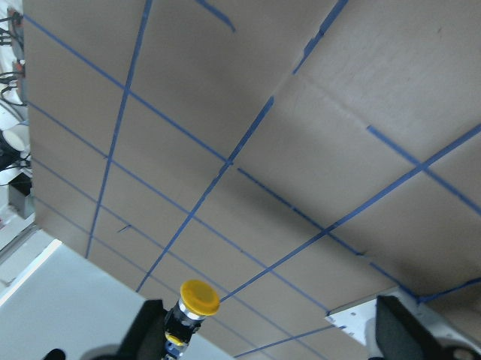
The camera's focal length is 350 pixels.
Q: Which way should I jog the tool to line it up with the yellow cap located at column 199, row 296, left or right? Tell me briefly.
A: Left, no doubt.
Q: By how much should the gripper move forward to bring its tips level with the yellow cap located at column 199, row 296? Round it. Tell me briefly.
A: The yellow cap located at column 199, row 296: 0.22 meters.
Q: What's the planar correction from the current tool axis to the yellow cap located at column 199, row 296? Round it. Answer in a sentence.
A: It's 0.06 meters to the left and 0.10 meters down in the gripper's frame.
